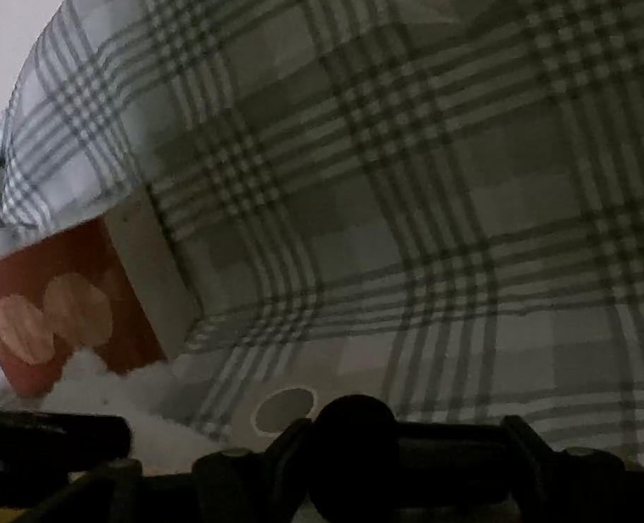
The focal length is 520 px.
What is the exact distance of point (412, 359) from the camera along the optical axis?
0.727 feet

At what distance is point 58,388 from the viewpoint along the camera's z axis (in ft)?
0.723

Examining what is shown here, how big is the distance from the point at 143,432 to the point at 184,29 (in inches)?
8.44

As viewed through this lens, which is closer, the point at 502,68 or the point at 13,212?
the point at 502,68

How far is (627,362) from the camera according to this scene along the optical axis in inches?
6.71

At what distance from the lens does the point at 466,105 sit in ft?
0.742

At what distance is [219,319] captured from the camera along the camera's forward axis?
0.324m

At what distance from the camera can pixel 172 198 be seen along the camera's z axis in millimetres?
319

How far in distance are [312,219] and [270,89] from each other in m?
0.074

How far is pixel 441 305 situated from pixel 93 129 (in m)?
0.252

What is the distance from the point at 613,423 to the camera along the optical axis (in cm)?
14.9

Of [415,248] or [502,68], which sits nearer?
[502,68]

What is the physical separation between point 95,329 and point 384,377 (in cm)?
17.8

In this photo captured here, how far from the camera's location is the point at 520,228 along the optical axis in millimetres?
231

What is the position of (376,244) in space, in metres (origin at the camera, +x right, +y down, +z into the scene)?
(0.028, -0.009, 0.274)

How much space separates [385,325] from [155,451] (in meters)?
0.123

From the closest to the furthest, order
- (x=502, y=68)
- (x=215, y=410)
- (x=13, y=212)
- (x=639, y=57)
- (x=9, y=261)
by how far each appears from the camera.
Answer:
(x=639, y=57)
(x=502, y=68)
(x=215, y=410)
(x=9, y=261)
(x=13, y=212)

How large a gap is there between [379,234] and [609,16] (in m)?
0.155

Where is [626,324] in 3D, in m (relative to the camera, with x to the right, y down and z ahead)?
(0.122, 0.024, 0.188)

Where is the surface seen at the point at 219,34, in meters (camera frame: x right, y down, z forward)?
(-0.060, -0.124, 0.270)

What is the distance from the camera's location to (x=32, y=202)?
14.05 inches

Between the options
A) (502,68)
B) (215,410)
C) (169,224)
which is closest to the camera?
(502,68)

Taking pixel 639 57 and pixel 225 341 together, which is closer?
pixel 639 57
